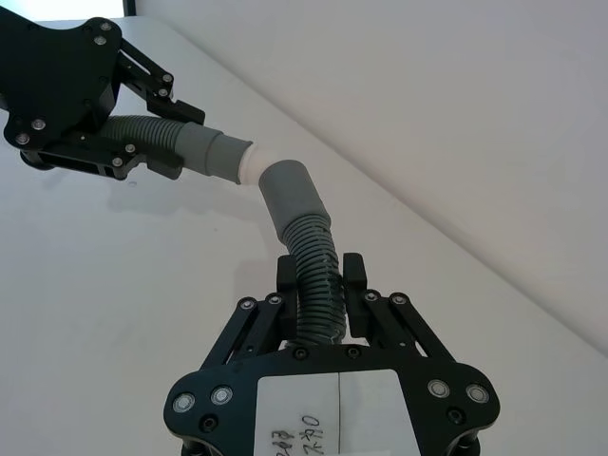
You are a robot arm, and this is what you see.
The vector from the surface at 183,239 to the surface at 26,349 has a length of 0.130 metres.
Measured point to point, the surface at 60,313 and the surface at 521,151 are 0.386 metres apart.
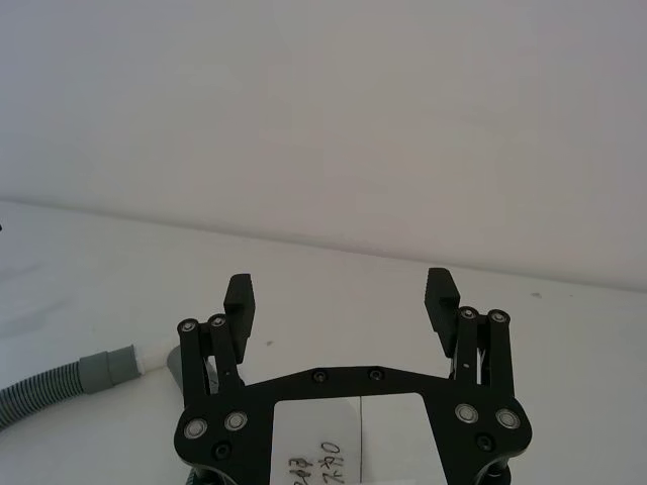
The vector from the surface at 584,309 to the surface at 324,356 has a length of 0.256 metres.
Measured point to point, the surface at 221,335 and the surface at 26,231 are 0.425 metres apart.
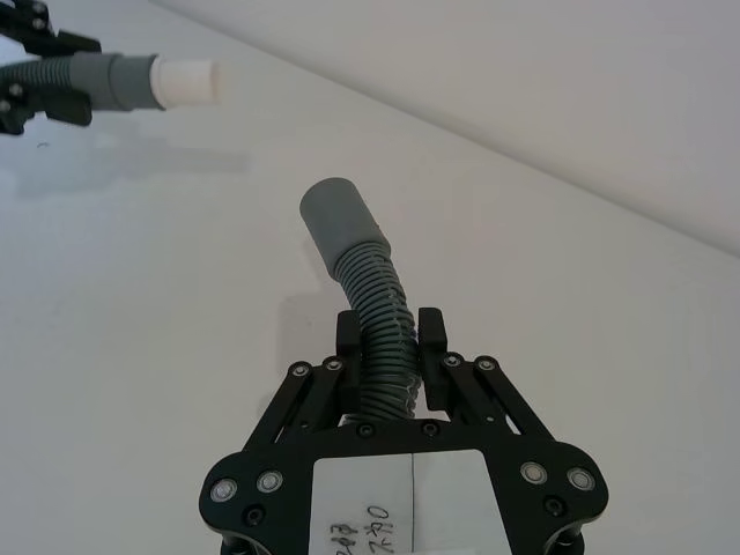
The vector from the surface at 182,264 to the surface at 633,245 has a length of 0.289 metres.
Measured point to point, the surface at 711,294 and the surface at 273,81 are 0.358 metres apart.
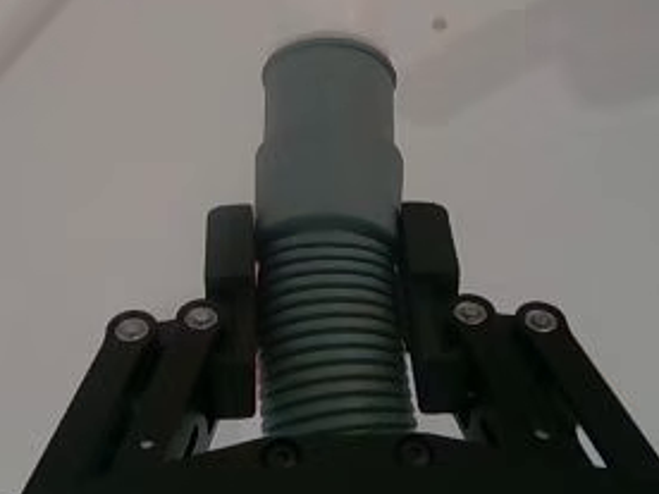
The vector from the surface at 366,58 to the surface at 165,332 has a length of 0.056 metres.
Measured point to point, the surface at 144,230 and the surface at 201,397 are 0.113 metres apart.
